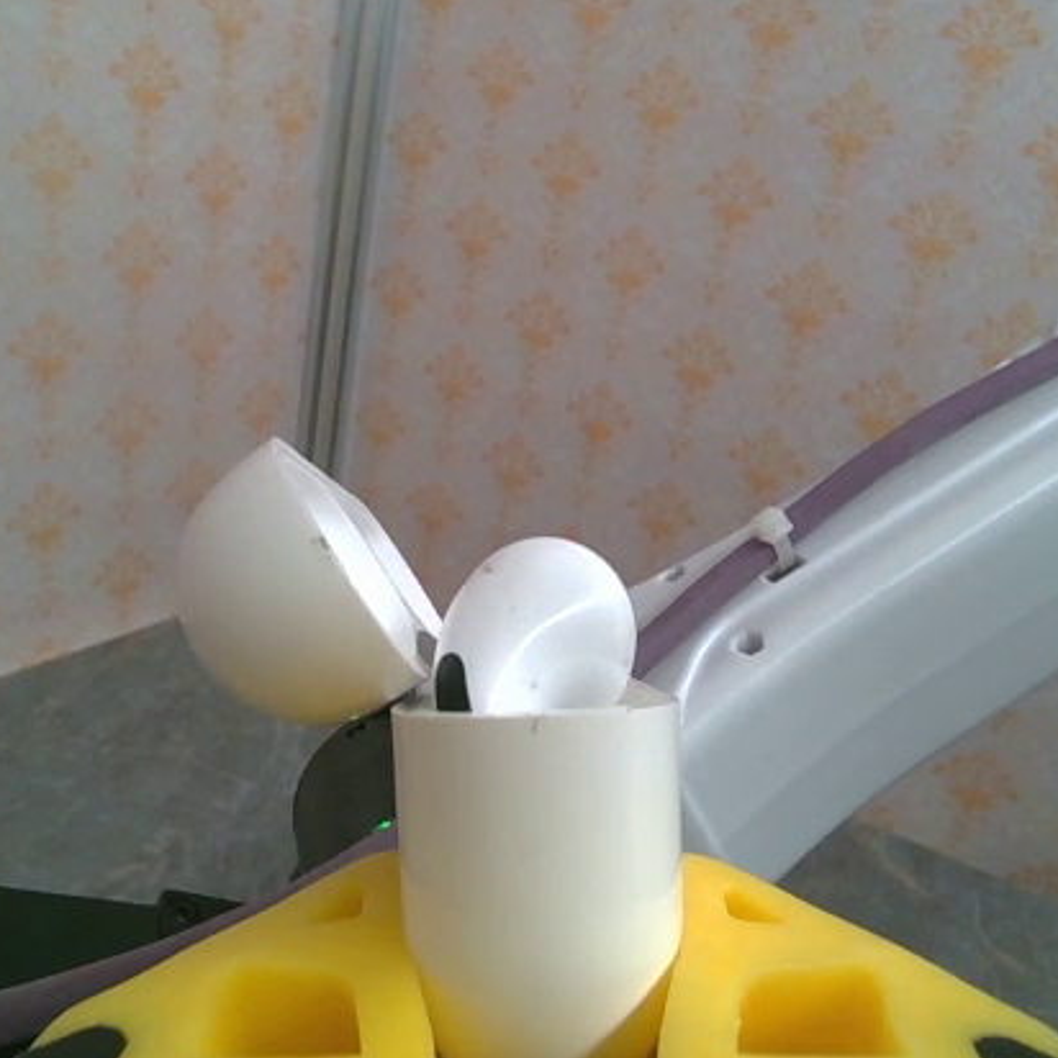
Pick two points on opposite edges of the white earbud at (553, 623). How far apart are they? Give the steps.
Actual size ≈ 1.5 cm
Edge pixels: (443, 633), (633, 616)
Size in pixels = √((633 − 443)² + (633 − 616)²) = 191 px
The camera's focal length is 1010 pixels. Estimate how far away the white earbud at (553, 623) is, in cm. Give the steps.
Depth = focal length × actual size ÷ size in pixels = 1010 × 1.5 ÷ 191 = 7.9 cm
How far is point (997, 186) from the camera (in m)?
0.656
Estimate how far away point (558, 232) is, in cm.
80.9
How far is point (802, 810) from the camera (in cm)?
19.6
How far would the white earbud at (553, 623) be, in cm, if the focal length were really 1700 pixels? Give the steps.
Depth = focal length × actual size ÷ size in pixels = 1700 × 1.5 ÷ 191 = 13.4 cm
